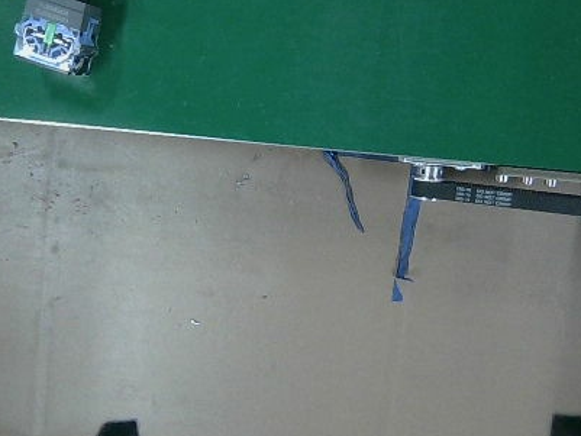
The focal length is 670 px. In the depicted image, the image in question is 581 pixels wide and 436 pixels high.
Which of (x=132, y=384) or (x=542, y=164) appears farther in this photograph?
(x=132, y=384)

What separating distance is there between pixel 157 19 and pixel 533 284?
304mm

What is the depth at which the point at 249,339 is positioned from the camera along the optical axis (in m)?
0.48

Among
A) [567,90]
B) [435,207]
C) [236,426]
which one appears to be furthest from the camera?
[236,426]

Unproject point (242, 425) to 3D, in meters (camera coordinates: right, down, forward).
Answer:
(-0.034, 0.149, 0.491)

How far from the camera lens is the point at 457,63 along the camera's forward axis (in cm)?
37.7

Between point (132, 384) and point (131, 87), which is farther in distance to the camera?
point (132, 384)

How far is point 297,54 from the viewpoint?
1.245 feet

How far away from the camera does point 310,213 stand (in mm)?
466

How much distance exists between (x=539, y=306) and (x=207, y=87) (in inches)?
10.73

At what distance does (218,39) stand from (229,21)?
0.01 m

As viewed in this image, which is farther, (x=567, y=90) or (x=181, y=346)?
(x=181, y=346)

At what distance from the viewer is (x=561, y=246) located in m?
0.46

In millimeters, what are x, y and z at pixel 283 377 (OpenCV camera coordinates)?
(-5, 113, 485)

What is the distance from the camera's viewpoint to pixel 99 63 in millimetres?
385

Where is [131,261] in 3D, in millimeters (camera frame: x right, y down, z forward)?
(-112, 30, 476)

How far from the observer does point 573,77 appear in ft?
1.24

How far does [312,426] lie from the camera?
0.49m

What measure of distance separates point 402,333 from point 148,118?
0.755 feet

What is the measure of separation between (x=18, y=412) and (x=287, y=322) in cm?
20.9

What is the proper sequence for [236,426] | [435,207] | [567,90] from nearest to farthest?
[567,90]
[435,207]
[236,426]

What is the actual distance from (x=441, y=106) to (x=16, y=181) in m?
0.29

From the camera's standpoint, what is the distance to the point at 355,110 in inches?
15.07
